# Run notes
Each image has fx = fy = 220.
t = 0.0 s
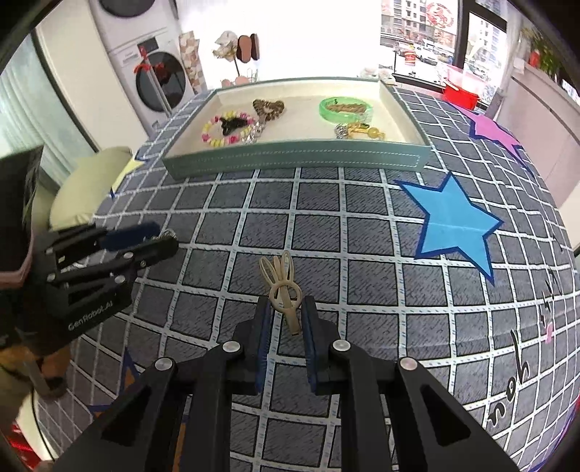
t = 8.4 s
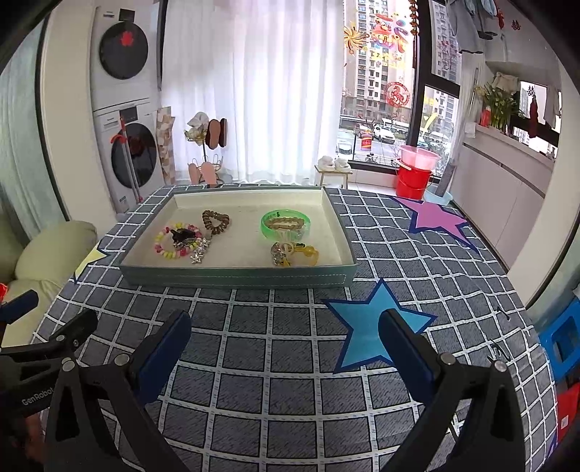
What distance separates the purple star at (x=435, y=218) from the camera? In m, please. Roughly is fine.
0.39
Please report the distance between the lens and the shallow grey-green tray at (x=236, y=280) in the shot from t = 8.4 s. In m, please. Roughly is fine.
0.24
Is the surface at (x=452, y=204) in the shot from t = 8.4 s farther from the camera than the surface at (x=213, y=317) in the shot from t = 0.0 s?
yep
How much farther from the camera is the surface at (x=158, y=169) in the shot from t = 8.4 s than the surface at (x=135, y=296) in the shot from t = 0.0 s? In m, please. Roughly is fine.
1.40
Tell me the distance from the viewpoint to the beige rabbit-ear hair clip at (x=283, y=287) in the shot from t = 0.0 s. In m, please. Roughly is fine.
0.13
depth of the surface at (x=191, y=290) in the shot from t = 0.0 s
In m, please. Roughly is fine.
0.16
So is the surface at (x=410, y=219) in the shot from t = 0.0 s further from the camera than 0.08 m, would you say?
yep
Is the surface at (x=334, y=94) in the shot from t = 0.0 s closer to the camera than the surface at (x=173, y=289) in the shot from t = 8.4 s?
nope
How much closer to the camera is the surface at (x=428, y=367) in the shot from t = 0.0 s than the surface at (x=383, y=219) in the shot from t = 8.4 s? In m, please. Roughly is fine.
0.26
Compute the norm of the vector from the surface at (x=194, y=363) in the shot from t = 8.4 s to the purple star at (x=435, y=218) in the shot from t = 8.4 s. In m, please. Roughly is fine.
0.48
